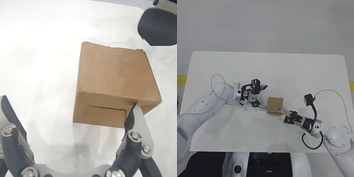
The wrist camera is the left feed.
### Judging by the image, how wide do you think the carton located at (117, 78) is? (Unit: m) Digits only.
0.080

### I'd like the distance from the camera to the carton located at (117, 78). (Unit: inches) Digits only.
4.4

